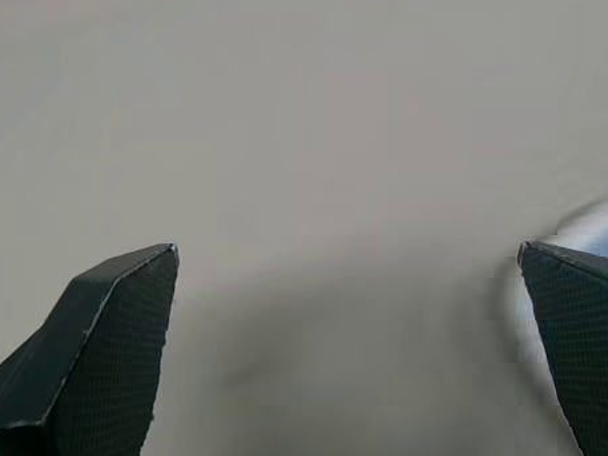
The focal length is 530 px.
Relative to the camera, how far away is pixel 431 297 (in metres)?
0.147

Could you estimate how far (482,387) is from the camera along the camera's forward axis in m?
0.114

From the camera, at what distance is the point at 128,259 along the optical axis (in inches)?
3.56

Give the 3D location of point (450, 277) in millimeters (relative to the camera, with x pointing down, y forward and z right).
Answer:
(14, 151, 42)

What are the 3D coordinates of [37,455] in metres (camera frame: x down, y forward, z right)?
(0.025, 0.058, -0.030)

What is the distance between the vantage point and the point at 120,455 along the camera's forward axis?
0.073m

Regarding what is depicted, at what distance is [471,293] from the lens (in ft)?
0.477

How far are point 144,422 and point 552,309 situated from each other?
0.233 feet

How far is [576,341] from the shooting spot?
83 millimetres

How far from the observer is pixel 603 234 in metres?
0.150

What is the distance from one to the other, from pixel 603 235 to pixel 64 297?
142 millimetres

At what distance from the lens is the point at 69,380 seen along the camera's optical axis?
0.062m

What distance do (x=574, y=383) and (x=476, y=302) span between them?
0.059 meters

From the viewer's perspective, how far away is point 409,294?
149 mm

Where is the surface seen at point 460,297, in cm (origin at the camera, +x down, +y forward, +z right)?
(1.9, 14.5, 4.3)
